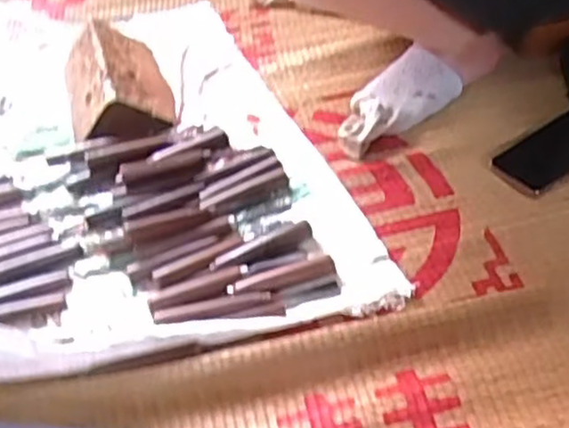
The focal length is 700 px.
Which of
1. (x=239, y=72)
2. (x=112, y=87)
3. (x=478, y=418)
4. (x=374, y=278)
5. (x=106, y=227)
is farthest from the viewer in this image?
(x=239, y=72)

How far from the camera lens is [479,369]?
0.636m

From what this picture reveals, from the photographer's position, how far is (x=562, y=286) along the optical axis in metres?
0.686

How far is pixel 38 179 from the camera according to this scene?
0.859m

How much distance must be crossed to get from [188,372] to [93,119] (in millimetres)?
393

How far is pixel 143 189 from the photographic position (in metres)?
0.815

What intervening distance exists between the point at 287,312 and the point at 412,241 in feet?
0.548

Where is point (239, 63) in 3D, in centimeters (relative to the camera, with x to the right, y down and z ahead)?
(-6.2, -21.1, 101.1)

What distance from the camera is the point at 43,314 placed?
0.714 metres

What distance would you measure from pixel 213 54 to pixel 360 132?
28.0 centimetres

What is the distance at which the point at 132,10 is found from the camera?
1.118 meters

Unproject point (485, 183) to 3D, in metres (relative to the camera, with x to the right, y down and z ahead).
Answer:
(0.236, -0.035, 0.813)

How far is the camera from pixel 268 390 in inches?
25.39

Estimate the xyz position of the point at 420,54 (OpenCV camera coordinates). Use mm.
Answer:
(175, -201, 901)

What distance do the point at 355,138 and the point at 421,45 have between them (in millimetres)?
153

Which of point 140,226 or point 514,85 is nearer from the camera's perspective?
point 140,226

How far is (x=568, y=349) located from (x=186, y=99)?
0.576 metres

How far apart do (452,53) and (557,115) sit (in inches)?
6.03

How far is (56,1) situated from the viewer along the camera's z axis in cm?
115.8

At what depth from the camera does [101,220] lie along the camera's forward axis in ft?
2.631

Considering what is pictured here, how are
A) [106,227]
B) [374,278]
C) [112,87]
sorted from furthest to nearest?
1. [112,87]
2. [106,227]
3. [374,278]

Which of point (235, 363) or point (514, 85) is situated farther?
point (514, 85)

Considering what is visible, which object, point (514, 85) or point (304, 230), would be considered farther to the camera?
point (514, 85)
